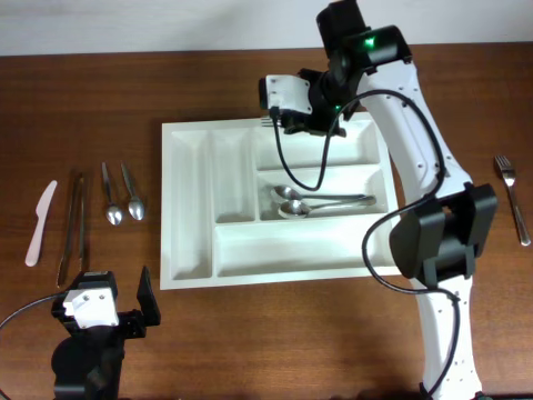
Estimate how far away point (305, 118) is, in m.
0.77
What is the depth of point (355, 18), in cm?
69.3
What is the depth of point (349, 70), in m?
0.64
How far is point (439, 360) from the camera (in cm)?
65.1
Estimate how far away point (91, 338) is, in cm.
60.5
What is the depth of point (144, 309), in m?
0.72
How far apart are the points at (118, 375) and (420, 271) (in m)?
0.41
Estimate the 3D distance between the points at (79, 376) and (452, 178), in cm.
47.2
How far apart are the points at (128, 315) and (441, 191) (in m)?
0.44
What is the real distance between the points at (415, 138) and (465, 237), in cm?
13.1
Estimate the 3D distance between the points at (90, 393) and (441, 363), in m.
0.43
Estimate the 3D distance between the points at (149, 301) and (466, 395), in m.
0.45
